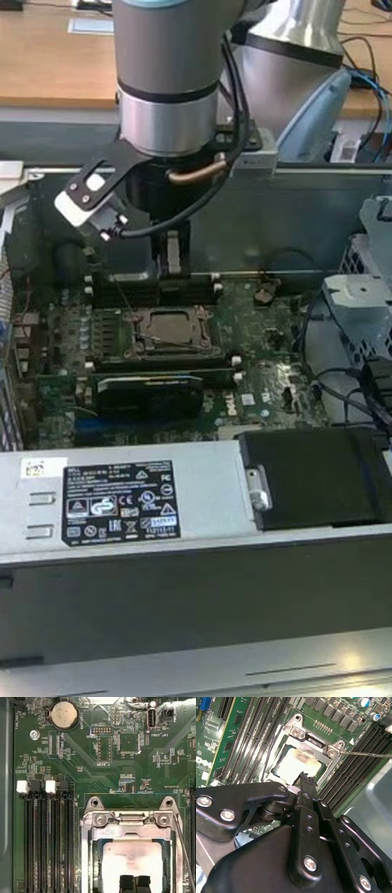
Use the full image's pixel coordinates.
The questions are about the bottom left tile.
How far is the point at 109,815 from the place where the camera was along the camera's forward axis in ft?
0.671

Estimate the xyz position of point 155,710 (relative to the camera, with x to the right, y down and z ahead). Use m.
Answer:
(0.041, -0.060, 0.192)

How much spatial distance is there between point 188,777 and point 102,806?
0.068 metres

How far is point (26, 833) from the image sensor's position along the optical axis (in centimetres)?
21.3

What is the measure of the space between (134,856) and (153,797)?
46mm

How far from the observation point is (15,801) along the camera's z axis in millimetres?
216

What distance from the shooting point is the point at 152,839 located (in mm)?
202

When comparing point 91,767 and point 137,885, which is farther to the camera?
point 91,767

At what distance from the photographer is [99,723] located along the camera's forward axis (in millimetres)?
209

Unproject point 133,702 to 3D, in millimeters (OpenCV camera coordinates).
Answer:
(27, -70, 206)

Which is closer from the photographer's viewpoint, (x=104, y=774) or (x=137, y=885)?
(x=137, y=885)

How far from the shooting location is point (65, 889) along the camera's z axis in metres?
0.212

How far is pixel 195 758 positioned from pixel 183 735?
2.0cm

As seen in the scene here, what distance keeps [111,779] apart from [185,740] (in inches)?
2.47

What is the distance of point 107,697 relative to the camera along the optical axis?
8.19 inches

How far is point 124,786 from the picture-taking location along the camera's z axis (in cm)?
20.8
